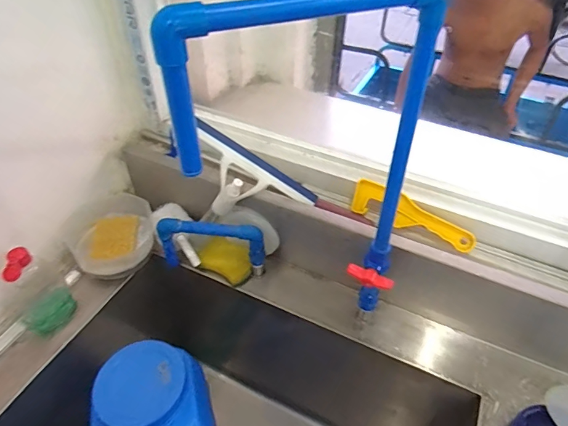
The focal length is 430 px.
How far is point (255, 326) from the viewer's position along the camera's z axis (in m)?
1.137

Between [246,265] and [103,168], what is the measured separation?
13.11 inches

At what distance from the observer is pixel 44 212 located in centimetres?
74.8

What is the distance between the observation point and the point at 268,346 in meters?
1.160

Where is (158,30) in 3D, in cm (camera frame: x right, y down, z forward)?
(-8.9, -13.2, 30.0)

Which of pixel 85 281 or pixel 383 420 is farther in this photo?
pixel 383 420

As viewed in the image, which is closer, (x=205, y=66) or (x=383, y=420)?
(x=205, y=66)

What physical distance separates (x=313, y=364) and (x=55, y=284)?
2.323ft

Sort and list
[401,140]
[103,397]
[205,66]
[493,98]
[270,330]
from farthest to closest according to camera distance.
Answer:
[493,98], [270,330], [205,66], [103,397], [401,140]

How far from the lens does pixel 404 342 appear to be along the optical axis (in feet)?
2.294

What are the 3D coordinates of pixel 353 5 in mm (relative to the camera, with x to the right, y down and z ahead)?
(59, -176, 345)

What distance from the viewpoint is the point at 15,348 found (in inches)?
27.15

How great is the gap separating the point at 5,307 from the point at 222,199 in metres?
0.376

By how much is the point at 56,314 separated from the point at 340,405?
0.782 meters

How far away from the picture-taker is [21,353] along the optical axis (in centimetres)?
68.7

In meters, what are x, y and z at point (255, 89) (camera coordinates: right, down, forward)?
(-0.071, -0.318, 1.069)

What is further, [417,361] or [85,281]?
[85,281]

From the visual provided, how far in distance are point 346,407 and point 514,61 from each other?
1631mm

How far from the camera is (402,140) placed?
0.473m

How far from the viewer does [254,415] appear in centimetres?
105.6

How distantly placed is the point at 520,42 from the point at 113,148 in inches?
69.89

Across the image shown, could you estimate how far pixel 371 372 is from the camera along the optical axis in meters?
1.176

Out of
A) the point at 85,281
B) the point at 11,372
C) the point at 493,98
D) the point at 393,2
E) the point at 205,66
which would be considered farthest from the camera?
the point at 493,98
